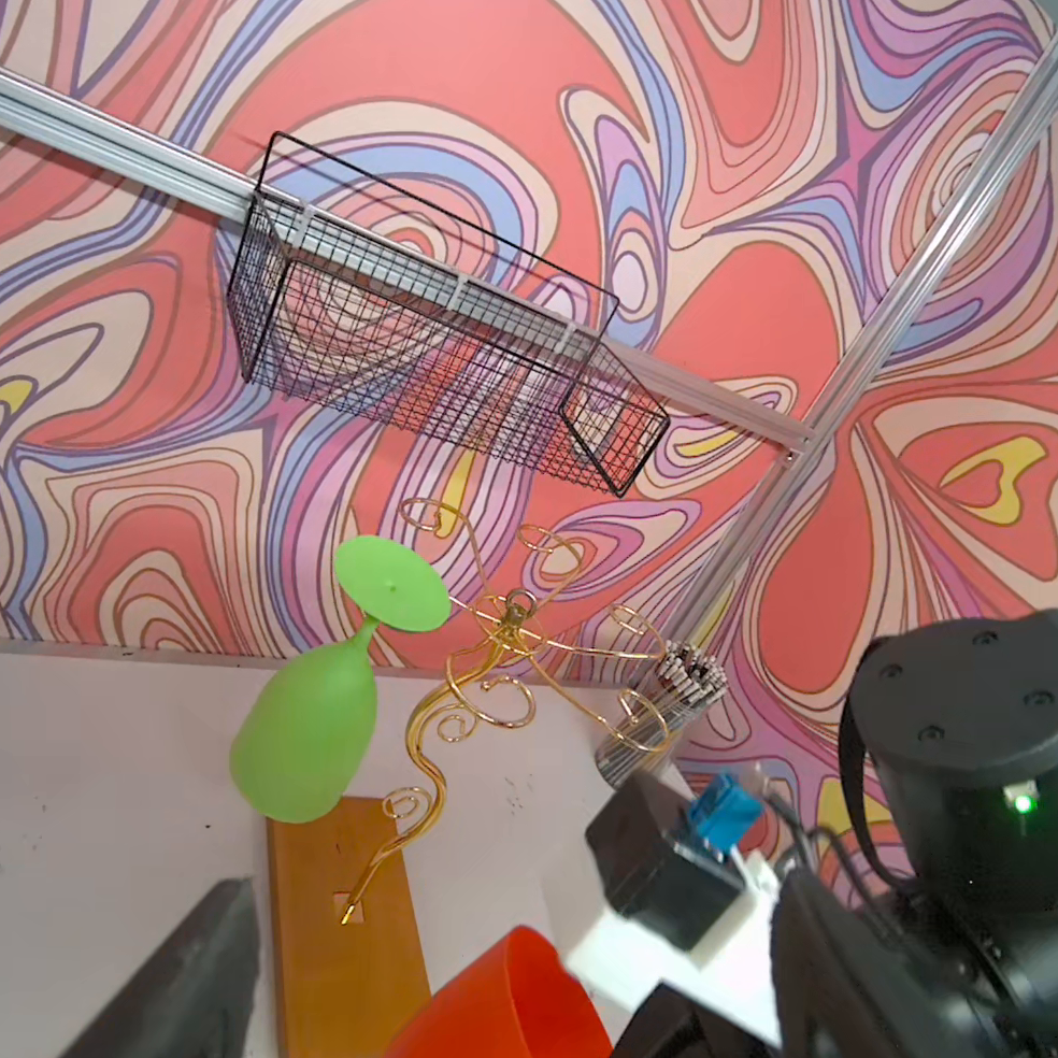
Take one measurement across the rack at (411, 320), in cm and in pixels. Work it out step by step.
Real span ≈ 21.1 cm
Edge pixels: (409, 430), (490, 229)
Apparent span = √((490 - 409)² + (430 - 229)²) = 217 px
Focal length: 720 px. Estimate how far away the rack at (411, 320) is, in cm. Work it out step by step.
Depth = focal length × real span / apparent span = 720 × 21.1 / 217 = 70.0 cm
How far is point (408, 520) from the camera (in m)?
0.839
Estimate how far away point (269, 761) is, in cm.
45.8
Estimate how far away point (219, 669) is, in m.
0.789
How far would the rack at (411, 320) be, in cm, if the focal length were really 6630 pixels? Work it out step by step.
Depth = focal length × real span / apparent span = 6630 × 21.1 / 217 = 644.7 cm
